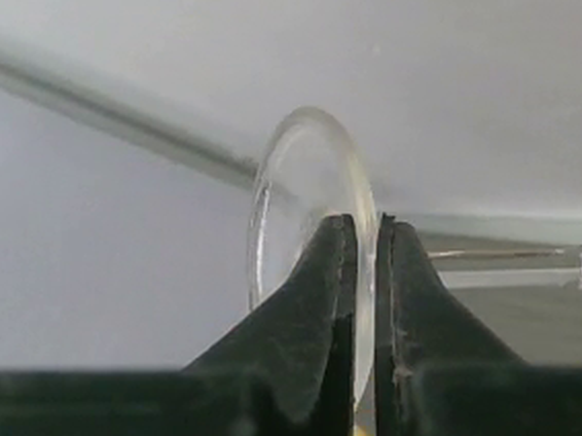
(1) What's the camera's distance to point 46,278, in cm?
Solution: 82.3 cm
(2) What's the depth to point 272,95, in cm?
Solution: 55.6 cm
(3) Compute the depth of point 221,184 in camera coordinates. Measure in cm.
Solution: 87.6 cm
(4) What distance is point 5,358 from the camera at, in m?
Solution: 0.814 m
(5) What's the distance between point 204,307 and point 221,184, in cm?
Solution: 13.1 cm
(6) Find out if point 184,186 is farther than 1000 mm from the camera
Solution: No
